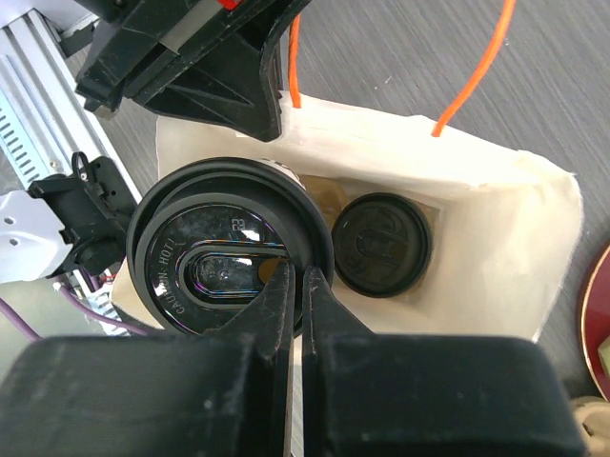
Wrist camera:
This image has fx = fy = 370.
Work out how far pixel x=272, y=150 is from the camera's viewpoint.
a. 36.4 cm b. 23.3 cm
b
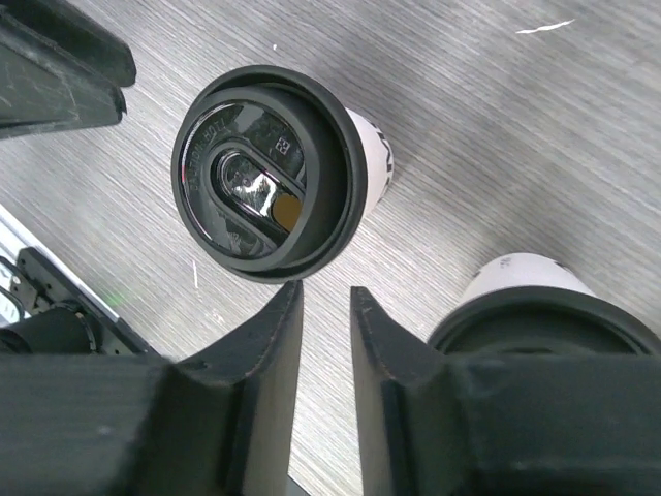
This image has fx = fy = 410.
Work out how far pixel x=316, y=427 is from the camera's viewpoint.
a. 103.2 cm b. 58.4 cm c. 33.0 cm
c
